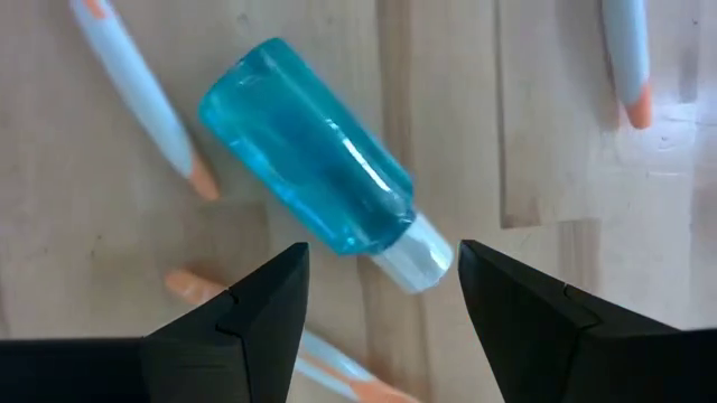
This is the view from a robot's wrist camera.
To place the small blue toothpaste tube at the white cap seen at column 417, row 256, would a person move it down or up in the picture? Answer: down
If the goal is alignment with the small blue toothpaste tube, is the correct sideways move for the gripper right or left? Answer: left
